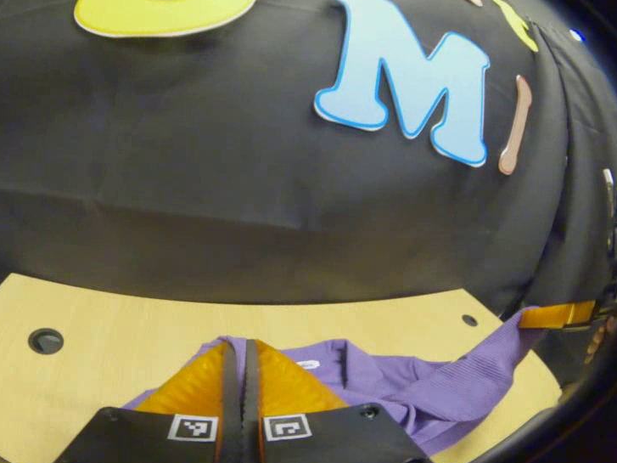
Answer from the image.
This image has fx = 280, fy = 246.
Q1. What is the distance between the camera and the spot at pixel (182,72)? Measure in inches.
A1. around 11.4in

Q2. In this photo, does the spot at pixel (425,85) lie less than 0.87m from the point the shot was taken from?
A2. yes

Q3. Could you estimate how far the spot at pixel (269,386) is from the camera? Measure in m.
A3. around 0.097m

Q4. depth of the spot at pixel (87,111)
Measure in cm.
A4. around 25.7cm

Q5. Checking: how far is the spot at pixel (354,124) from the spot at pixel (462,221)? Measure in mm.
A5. around 404mm

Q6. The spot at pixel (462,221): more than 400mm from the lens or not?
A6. yes

